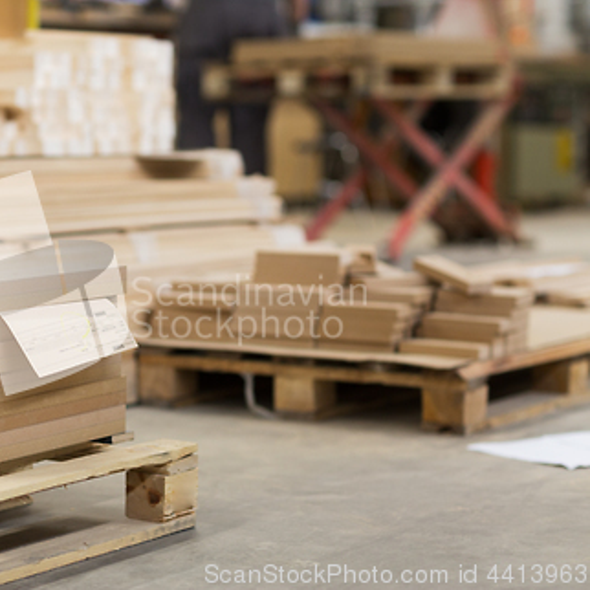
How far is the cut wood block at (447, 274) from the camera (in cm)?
575.4
